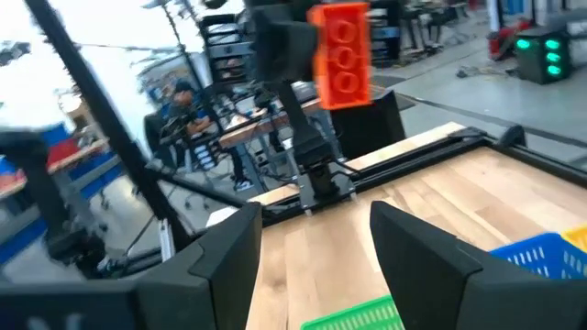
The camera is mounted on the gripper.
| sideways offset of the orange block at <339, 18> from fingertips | right: 2.0cm |
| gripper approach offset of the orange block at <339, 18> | 11.7cm |
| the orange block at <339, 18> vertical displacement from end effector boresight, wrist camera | up: 7.6cm |
